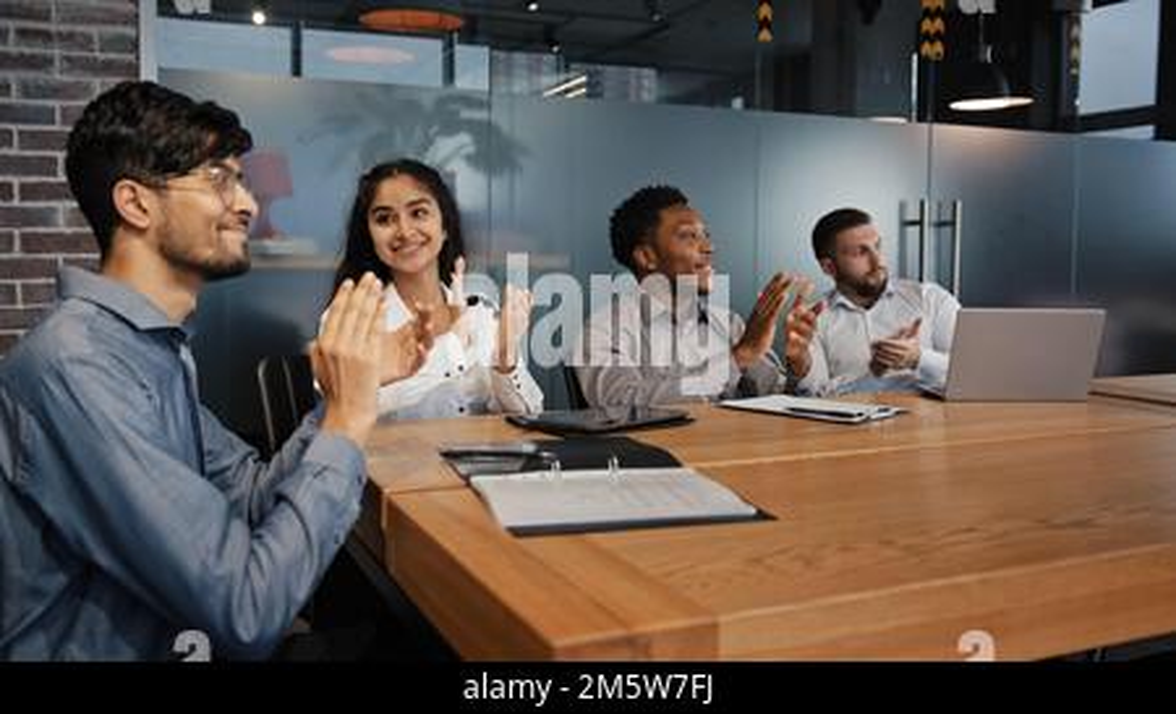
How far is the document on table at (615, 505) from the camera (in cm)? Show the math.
Edge pixels: (486, 507), (740, 496)
Physical size ~ 34.2 cm
Size in pixels = sqrt((740 - 486)**2 + (507 - 496)**2) = 254 px
Focal length ~ 1020 px
Distance = focal length * physical size / size in pixels = 1020 * 34.2 / 254 = 137.3 cm
